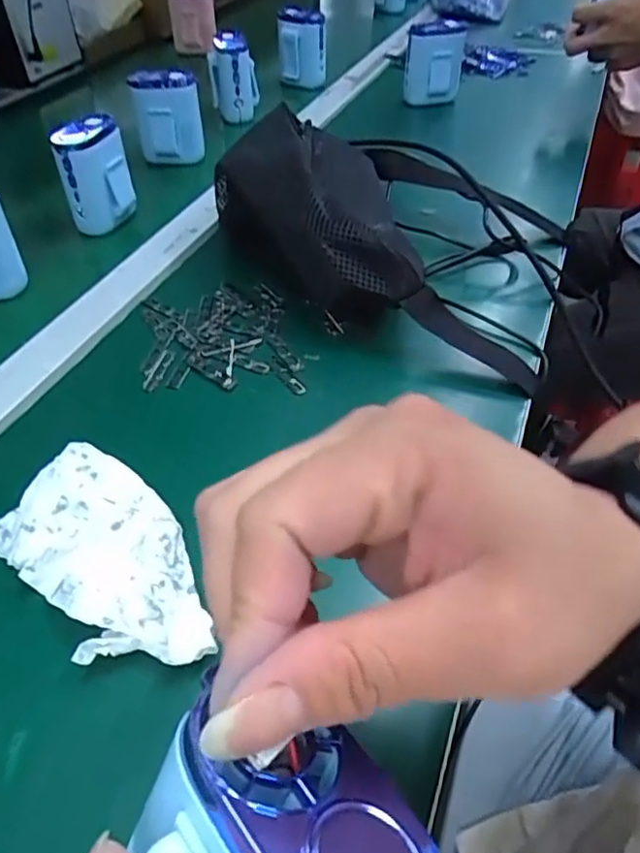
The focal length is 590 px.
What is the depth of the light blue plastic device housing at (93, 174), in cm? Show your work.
Endpoints: (77, 119), (111, 232)
True size: about 10.7 cm
Size in pixels = sqrt((111 - 77)^2 + (232 - 119)^2) = 118 px
Depth = focal length * true size / size in pixels = 590 * 10.7 / 118 = 53.5 cm
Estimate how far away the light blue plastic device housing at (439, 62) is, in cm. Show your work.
Endpoints: (440, 18), (428, 106)
True size: about 10.9 cm
Size in pixels = sqrt((440 - 428)^2 + (106 - 18)^2) = 89 px
Depth = focal length * true size / size in pixels = 590 * 10.9 / 89 = 72.3 cm
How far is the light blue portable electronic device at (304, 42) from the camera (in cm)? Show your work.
Endpoints: (299, 7), (299, 88)
True size: about 11.1 cm
Size in pixels = 88 - 7 = 81 px
Depth = focal length * true size / size in pixels = 590 * 11.1 / 81 = 80.9 cm
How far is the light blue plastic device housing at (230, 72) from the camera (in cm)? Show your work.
Endpoints: (226, 30), (240, 125)
True size: about 11.7 cm
Size in pixels = sqrt((240 - 226)^2 + (125 - 30)^2) = 96 px
Depth = focal length * true size / size in pixels = 590 * 11.7 / 96 = 71.9 cm
